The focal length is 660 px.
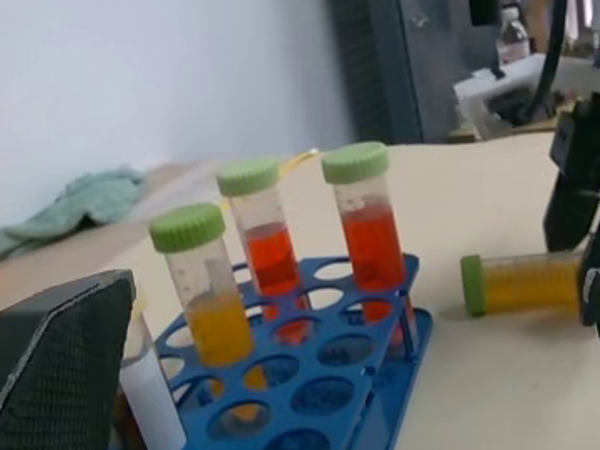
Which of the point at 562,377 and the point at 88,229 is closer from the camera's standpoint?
the point at 562,377

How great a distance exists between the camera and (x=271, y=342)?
326 millimetres

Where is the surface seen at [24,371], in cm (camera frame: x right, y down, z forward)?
(-2.8, 1.5, 6.7)

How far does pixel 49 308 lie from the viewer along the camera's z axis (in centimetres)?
7.7

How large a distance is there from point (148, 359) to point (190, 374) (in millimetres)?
73

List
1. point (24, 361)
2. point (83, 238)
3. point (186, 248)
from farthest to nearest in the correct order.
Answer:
point (83, 238), point (186, 248), point (24, 361)

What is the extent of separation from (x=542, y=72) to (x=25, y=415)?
303mm

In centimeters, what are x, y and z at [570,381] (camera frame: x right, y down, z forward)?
(12.9, 7.4, 31.2)

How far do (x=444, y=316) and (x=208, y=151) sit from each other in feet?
2.252

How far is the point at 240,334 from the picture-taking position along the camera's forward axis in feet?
1.040

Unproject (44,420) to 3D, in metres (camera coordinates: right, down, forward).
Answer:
(-0.027, 0.021, 0.070)

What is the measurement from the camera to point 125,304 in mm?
100

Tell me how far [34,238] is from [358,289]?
0.483 m

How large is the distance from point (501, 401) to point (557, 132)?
144 mm

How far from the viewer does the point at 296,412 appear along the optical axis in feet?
0.874

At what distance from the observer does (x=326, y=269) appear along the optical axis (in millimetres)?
417

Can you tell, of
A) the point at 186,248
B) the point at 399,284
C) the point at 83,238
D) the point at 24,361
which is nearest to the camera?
the point at 24,361

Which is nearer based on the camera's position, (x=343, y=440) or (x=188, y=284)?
(x=343, y=440)

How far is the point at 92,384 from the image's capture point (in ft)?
0.275

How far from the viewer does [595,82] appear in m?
0.311

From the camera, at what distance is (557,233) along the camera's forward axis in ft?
1.175

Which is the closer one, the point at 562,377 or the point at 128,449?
the point at 128,449

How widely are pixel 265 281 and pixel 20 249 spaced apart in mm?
447
